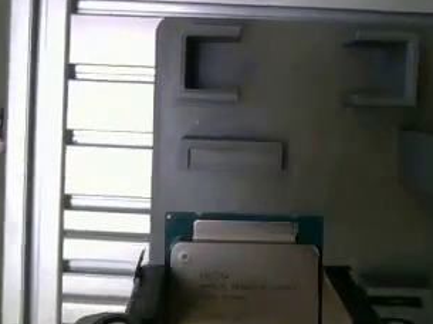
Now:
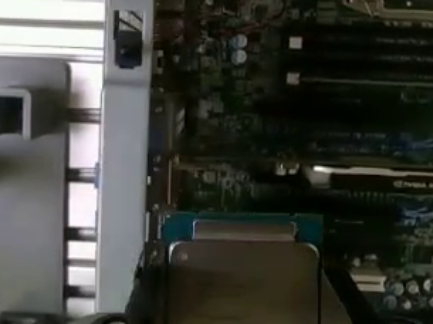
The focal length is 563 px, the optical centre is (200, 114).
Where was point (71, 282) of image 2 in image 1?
out of view
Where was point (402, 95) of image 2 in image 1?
out of view
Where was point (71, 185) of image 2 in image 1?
out of view
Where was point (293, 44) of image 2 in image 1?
out of view
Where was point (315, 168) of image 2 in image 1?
out of view
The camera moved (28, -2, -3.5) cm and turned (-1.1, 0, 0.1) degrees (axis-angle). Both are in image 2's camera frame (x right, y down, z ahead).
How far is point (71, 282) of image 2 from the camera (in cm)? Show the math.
In image 1: out of view, so can't triangulate
Estimated depth ≈ 37.5 cm
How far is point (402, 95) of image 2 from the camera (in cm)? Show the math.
In image 1: out of view, so can't triangulate
Estimated depth ≈ 34.0 cm
